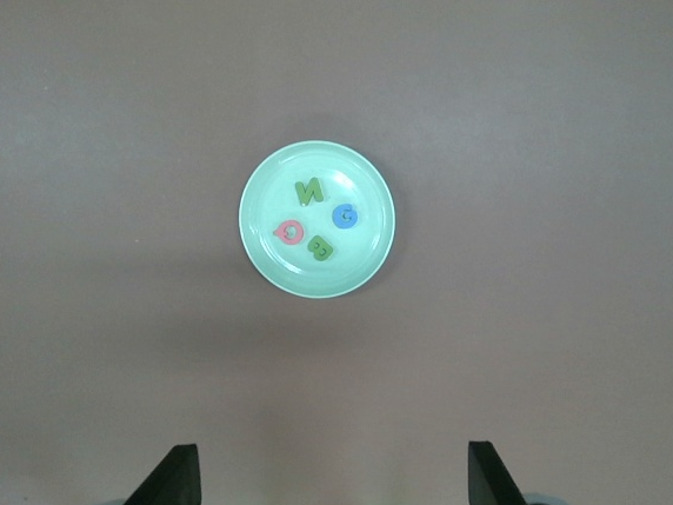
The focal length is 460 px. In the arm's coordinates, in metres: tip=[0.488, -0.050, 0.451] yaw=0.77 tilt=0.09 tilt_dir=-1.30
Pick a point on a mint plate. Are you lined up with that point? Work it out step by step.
Mint plate: at (365, 253)
Spot straight below the gripper: (366, 265)
Error right in the picture ≈ -0.002 m
Error up in the picture ≈ 0.014 m
Picture right, in the arm's axes = (cos(yaw), sin(yaw)) = (cos(0.77), sin(0.77)) = (0.718, 0.696)
Picture up, in the arm's axes = (-sin(yaw), cos(yaw)) = (-0.696, 0.718)
Move = error right * picture right + error up * picture up = -0.002 * (0.718, 0.696) + 0.014 * (-0.696, 0.718) = (-0.011, 0.009) m
New position = tip + move = (0.488, -0.050) + (-0.011, 0.009) = (0.477, -0.041) m
Length of the move = sqrt((-0.011)^2 + 0.009^2) = 0.014 m
Lined up (within 0.02 m)? 0.014 < 0.02, so yes
